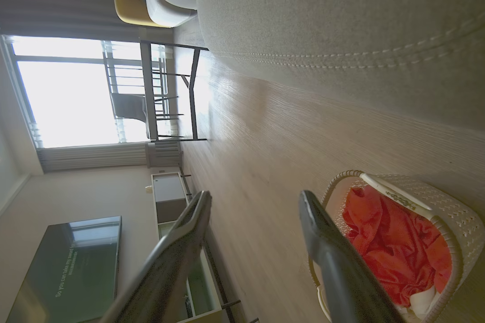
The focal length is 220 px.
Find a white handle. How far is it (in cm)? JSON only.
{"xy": [380, 184], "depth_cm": 31.9}
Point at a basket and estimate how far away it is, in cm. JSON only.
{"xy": [452, 216], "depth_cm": 26.9}
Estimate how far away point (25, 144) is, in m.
3.37
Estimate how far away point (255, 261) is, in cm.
126.2
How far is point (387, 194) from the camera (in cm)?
30.7
